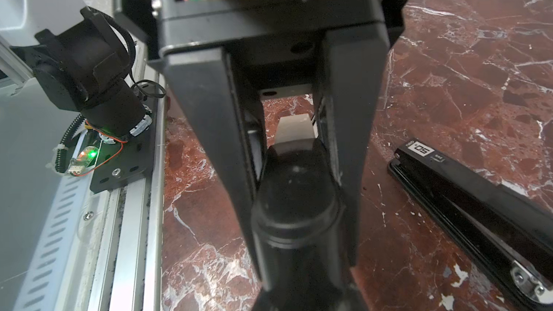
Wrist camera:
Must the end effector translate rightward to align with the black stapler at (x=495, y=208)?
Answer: Yes
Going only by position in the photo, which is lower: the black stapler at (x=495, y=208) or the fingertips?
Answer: The fingertips
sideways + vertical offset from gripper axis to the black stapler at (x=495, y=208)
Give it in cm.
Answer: Right: 13.7 centimetres, then down: 4.0 centimetres
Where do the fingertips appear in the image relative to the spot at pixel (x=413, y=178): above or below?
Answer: Below
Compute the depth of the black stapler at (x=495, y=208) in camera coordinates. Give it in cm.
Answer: 17.7 centimetres
